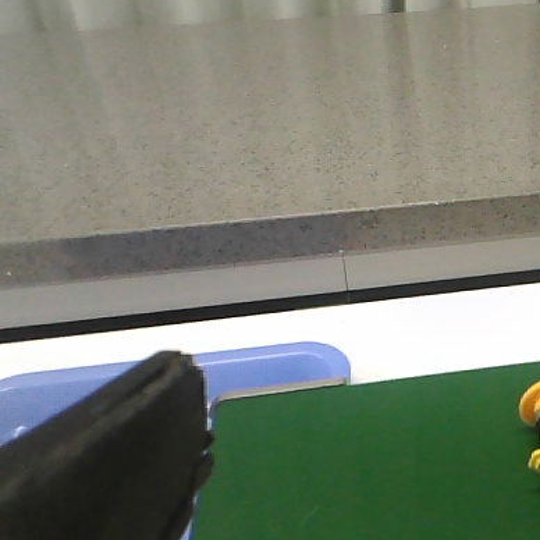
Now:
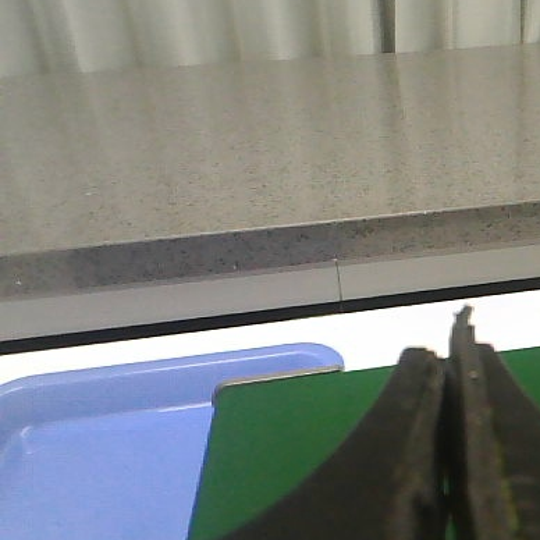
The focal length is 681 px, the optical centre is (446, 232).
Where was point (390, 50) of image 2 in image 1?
[400, 9]
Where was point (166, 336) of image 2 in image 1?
[162, 326]
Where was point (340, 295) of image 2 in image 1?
[347, 285]
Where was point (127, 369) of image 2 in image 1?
[123, 370]
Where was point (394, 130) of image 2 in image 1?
[404, 103]
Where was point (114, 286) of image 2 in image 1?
[109, 276]
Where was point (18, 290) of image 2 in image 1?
[9, 281]
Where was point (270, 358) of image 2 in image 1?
[273, 359]
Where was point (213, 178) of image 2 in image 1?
[213, 158]
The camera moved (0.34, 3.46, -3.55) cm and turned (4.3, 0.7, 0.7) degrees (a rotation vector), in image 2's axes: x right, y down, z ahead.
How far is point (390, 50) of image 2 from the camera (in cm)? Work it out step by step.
Same point in image 1: (400, 9)
Lens distortion: small
With the camera's turn undone = (400, 9) rotated by (-4.3, -0.7, -0.7) degrees = (390, 65)
Parallax in y = 65 - 50 = 15 px
Pixels from centre = 65 - 232 = -167 px
Depth = (focal length × move down - pixels from centre × move ahead) / parallax = (681 × 3.46 - (-167) × (-3.55)) / 15 = (2356.26 - 592.85) / 15 = 1763.41 / 15 = 117.6 cm
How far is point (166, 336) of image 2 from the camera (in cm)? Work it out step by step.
Same point in image 1: (162, 326)
Lens distortion: small
With the camera's turn undone = (162, 326) rotated by (-4.3, -0.7, -0.7) degrees = (150, 383)
Parallax in y = 383 - 336 = 47 px
Pixels from centre = 383 - 232 = 151 px
Depth = (focal length × move down - pixels from centre × move ahead) / parallax = (681 × 3.46 - 151 × (-3.55)) / 47 = (2356.26 - (-536.05)) / 47 = 2892.31 / 47 = 61.5 cm
